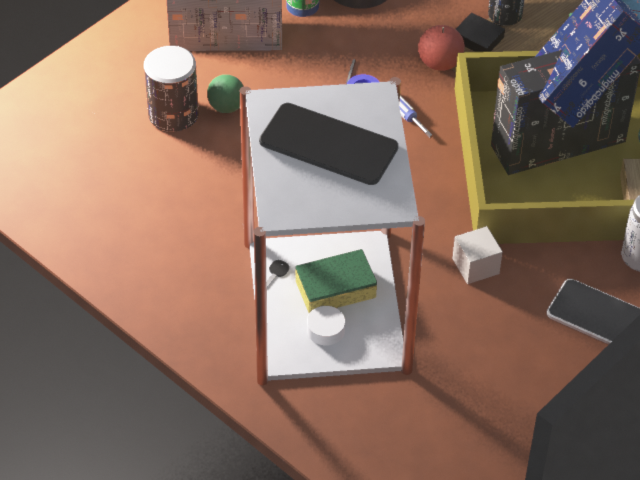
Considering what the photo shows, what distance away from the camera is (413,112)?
276.3 cm

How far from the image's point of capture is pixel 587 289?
257.3 centimetres

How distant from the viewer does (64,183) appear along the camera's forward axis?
2.692m

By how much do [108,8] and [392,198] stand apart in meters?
2.040

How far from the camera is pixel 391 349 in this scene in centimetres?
250.2

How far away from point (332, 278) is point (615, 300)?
0.385 meters

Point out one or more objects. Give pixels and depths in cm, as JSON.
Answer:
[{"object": "box", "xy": [480, 33], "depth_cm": 286.4}, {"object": "phone", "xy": [329, 143], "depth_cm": 232.2}]

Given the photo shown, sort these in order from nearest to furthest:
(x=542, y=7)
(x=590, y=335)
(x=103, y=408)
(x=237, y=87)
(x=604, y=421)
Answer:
(x=604, y=421) < (x=590, y=335) < (x=237, y=87) < (x=542, y=7) < (x=103, y=408)

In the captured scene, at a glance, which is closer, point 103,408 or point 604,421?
point 604,421

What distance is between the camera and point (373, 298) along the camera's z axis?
8.376 ft

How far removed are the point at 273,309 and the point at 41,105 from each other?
0.516 metres

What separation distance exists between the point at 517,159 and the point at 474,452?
48.0 cm

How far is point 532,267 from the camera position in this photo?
260.6cm

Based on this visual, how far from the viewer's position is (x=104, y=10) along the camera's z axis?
4.182 m

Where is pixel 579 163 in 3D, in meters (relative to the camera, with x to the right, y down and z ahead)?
(0.373, -0.110, 2.725)

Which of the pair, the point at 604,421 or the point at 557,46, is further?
the point at 557,46

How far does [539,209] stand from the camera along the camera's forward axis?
8.460 feet

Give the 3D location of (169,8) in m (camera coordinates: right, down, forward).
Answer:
(-0.222, -0.342, 2.794)
